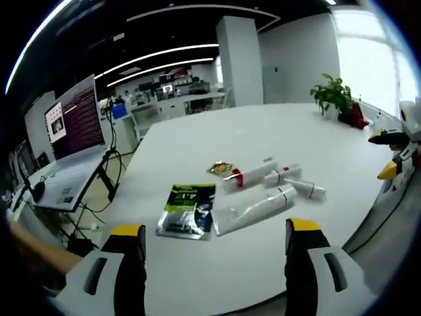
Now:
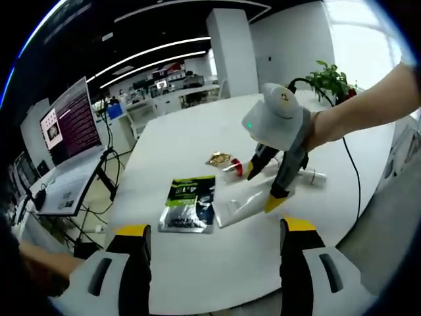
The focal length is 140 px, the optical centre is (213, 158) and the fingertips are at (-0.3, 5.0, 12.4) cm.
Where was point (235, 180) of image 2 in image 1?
[235, 189]
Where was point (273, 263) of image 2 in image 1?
[272, 271]
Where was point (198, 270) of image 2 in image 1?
[194, 276]
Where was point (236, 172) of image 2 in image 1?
[236, 182]
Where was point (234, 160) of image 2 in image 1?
[235, 170]
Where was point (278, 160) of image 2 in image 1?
[278, 172]
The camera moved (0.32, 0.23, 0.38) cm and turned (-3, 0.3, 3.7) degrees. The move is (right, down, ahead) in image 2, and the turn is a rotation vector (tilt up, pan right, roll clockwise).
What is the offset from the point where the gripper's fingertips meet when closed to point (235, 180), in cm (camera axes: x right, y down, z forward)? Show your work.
Match in image 1: (235, 189)
Lens distortion: small
With the camera's turn undone = (235, 189) rotated by (3, -0.3, -3.7) degrees = (236, 180)
Shift in x = 236 - 235 = 1 px, too small to triangulate
Estimated depth: about 33.9 cm
Right of the camera: about 5.5 cm
Down from the camera: about 5.4 cm
From the fingertips = (right, down, depth) - fingertips = (5.5, 5.4, 33.9) - (-0.3, 5.0, 12.4) = (5.8, 0.4, 21.5) cm
Would the fingertips close on that exact spot? no
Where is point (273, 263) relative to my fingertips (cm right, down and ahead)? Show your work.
Match in image 1: (272, 271)
Lens distortion: too large to triangulate
Estimated depth: about 16.1 cm
Right of the camera: about 9.7 cm
Down from the camera: about 16.9 cm
From the fingertips = (right, down, depth) - fingertips = (9.7, 16.9, 16.1) - (-0.3, 5.0, 12.4) = (10.0, 11.9, 3.7) cm
Would the fingertips close on that exact spot? no
